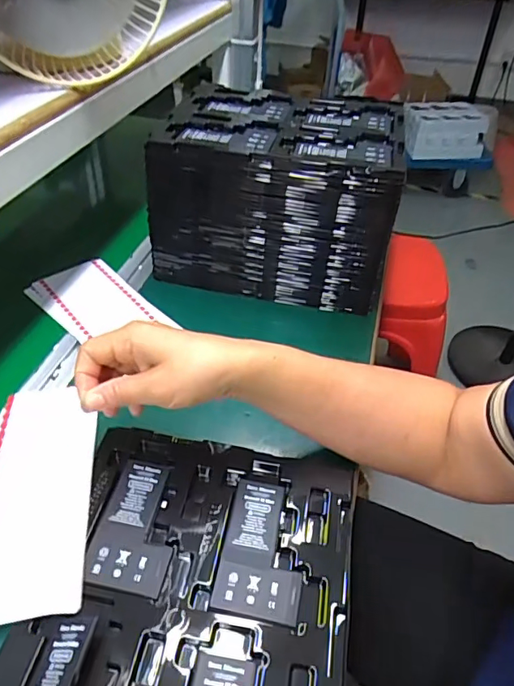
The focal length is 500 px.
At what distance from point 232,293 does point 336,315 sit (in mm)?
133

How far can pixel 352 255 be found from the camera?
1.839ft

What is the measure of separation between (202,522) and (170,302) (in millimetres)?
334

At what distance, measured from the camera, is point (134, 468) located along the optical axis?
1.390ft

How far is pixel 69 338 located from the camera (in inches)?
21.89

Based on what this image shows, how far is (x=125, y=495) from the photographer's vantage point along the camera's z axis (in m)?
0.406

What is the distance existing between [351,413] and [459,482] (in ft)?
0.354

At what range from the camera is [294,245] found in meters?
0.567

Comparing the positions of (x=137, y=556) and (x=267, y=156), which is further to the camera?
(x=267, y=156)

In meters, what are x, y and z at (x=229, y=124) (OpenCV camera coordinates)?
(-0.032, -0.255, 0.583)

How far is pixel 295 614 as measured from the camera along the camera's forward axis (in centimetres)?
34.7

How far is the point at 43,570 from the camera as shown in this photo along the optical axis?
35.3 cm

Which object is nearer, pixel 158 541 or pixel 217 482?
pixel 158 541

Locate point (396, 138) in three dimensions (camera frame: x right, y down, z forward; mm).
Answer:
(157, -231, 562)

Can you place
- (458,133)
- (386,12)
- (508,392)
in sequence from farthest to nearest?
(386,12), (458,133), (508,392)

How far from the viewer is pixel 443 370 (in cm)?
153.8

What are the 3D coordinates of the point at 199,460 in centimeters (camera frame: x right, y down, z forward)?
(-5.0, 10.0, 42.7)

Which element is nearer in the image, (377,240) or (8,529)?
(8,529)

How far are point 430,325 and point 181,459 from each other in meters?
0.812

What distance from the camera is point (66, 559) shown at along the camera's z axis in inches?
14.18

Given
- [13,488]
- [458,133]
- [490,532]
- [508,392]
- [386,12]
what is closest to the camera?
[508,392]

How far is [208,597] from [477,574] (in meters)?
0.313

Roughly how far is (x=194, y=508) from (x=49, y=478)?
12.1 cm
